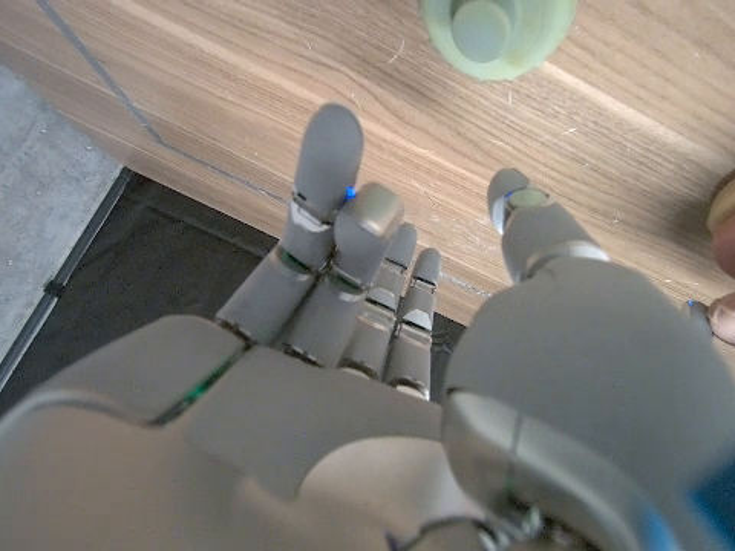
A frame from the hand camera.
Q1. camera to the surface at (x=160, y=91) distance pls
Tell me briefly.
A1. In this image, the depth of the surface at (x=160, y=91) is roughly 37.0 centimeters.

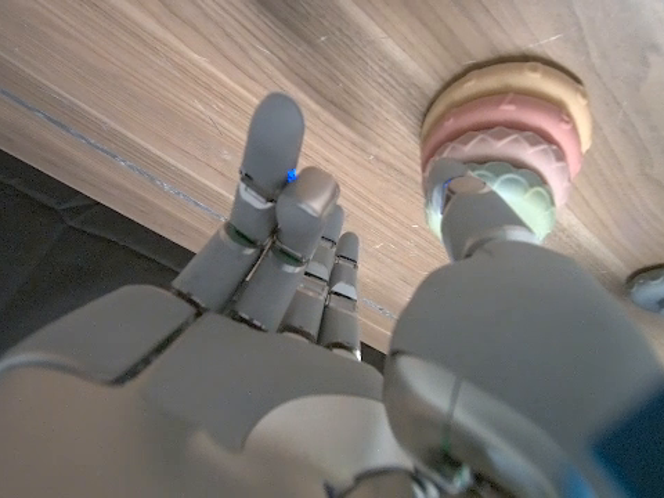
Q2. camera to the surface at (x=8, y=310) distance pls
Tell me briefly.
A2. In this image, the depth of the surface at (x=8, y=310) is roughly 50.4 centimeters.

